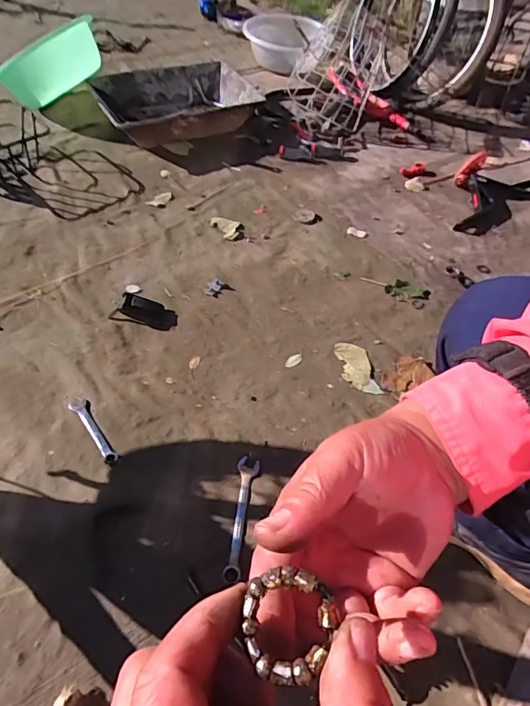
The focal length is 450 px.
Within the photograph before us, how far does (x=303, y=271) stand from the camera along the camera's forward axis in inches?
42.05

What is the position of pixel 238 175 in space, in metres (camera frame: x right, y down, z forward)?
(-0.076, -0.506, 1.293)

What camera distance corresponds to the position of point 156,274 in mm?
1020

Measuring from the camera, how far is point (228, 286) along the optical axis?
1.008 metres

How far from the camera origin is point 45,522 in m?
0.671

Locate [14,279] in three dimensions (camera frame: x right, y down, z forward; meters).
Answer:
(-0.541, -0.158, 0.977)

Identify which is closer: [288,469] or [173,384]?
[288,469]

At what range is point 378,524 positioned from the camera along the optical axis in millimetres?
239

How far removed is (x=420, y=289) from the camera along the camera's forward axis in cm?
103.1

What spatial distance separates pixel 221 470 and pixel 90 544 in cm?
22.0

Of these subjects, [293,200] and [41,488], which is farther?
[293,200]

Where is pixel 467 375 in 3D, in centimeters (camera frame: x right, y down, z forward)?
(12.2, 1.4, 27.4)

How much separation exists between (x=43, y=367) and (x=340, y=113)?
1233 millimetres

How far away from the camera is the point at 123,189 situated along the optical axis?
1.205 metres

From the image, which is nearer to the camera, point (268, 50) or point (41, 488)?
point (41, 488)

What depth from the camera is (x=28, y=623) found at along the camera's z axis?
0.590 m

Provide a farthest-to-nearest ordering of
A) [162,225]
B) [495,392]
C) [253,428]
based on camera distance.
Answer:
[162,225] → [253,428] → [495,392]

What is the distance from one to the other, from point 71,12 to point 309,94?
4.500 ft

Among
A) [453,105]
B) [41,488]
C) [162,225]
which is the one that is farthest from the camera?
[453,105]

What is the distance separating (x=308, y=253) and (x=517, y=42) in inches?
45.11

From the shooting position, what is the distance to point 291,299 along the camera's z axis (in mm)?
1013

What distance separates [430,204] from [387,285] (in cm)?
37.6

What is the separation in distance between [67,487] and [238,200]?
0.853 meters
